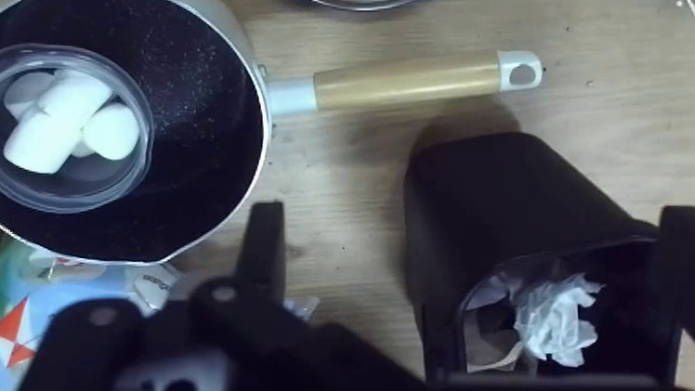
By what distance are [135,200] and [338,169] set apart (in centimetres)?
14.1

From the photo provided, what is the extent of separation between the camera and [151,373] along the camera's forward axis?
0.113 metres

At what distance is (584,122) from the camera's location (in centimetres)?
51.0

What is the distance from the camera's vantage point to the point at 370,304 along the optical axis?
55.8cm

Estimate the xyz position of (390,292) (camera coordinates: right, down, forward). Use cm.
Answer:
(3.5, 7.7, 55.5)

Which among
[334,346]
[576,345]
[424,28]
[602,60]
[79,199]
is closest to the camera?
[334,346]

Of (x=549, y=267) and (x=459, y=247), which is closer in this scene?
(x=459, y=247)

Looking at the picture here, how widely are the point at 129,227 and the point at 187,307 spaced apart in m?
0.327

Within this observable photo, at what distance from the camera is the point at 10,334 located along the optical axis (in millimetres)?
429

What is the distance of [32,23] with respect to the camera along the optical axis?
35.4cm

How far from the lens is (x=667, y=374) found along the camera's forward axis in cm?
39.5

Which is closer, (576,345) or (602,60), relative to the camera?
(576,345)

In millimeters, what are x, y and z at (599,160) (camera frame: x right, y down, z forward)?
(196, -28, 529)

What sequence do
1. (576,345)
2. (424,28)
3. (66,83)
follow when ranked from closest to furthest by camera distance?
1. (66,83)
2. (576,345)
3. (424,28)

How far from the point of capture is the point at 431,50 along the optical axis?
458mm

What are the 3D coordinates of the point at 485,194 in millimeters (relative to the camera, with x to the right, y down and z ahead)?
(80, -1, 397)

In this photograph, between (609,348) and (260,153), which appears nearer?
(260,153)

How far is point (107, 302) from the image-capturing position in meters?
0.110

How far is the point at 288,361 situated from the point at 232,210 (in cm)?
30.7

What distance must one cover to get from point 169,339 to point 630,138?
0.484 metres

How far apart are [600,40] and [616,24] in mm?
15

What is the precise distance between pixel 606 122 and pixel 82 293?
0.389m

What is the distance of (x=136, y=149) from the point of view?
38.5 centimetres
